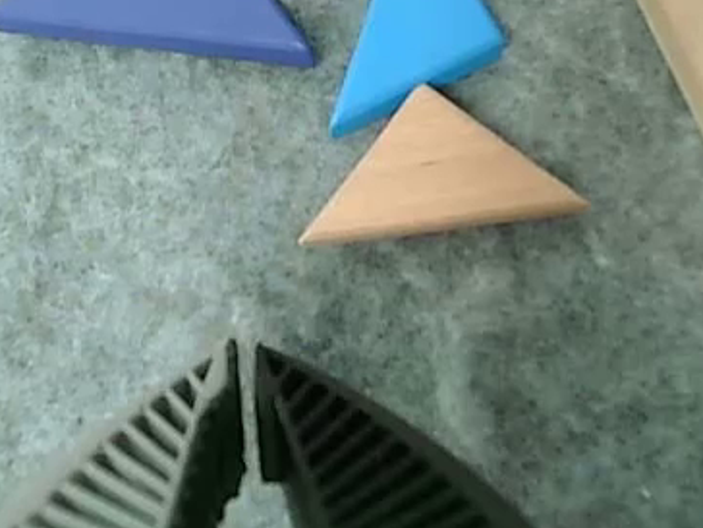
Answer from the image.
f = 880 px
**Question:** So how far away from us is the wood-coloured triangle @ 441,176 in this picture?
**Answer:** I'd say 5.8 inches.

**Question:** I'd like the distance from the camera to pixel 425,265.
**Answer:** 6.0 inches, roughly.

**Question:** distance from pixel 114,296 to the wood-coloured triangle @ 441,176?
**Answer:** I get 2.5 inches.

**Question:** Give me the direct distance from pixel 636,250 to pixel 362,111.
**Answer:** Straight line: 2.0 inches.

**Question:** Next, the distance between pixel 574,111 and pixel 367,24.
**Answer:** ~1.5 inches

**Question:** What is the distance between pixel 128,221 and pixel 425,265, measured point to point?
**Answer:** The distance is about 2.2 inches.

